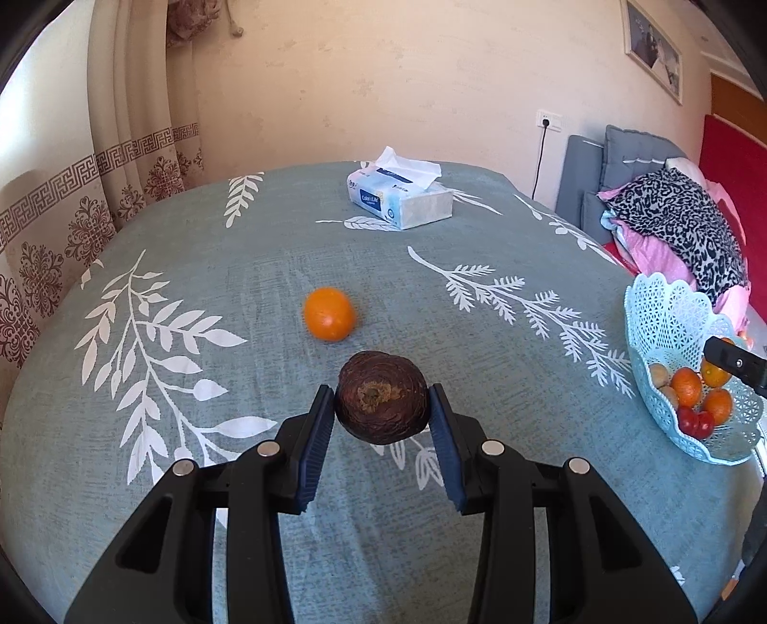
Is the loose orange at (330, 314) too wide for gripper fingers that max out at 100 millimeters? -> No
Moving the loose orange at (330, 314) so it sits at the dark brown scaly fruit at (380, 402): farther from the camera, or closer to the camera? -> Closer
